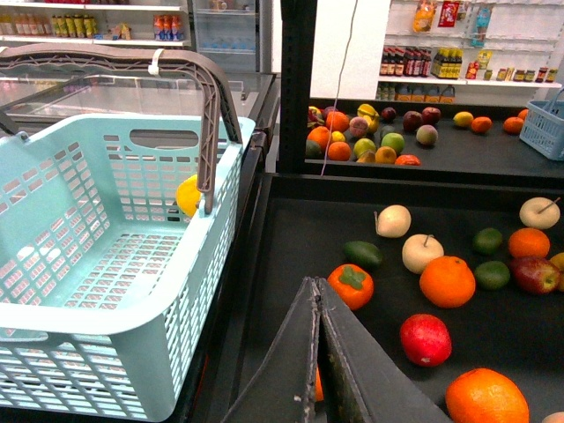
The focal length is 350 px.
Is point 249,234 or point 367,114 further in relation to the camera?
point 367,114

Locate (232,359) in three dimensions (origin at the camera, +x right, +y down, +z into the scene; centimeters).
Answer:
(-6.6, 19.4, 47.3)

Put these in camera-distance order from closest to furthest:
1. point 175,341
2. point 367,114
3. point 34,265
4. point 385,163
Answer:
point 175,341 → point 34,265 → point 385,163 → point 367,114

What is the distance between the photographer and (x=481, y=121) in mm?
1535

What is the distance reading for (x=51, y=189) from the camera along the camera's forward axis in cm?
45.6

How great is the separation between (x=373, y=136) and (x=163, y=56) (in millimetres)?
1265

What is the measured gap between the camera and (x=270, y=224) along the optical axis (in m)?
0.882

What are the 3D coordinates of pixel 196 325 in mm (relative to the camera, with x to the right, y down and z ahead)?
(-89, 115, 367)

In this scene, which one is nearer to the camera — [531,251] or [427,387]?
[427,387]

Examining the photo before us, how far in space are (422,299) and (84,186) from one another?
2.056 ft

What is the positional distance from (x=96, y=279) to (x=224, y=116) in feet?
1.007

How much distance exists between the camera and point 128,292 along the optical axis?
468mm

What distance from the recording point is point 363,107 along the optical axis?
64.02 inches

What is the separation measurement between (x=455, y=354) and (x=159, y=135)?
58.8cm

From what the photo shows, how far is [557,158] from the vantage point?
1319 millimetres

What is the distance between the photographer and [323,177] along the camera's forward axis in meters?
0.967

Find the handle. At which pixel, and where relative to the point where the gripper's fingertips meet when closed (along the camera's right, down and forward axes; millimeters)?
(210, 132), offset (-67, -89, 185)

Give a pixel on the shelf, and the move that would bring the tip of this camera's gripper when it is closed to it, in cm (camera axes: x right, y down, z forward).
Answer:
(291, 248), offset (1.4, 5.4, 70.5)

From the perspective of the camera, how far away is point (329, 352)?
0.079m

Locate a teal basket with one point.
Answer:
(115, 308)
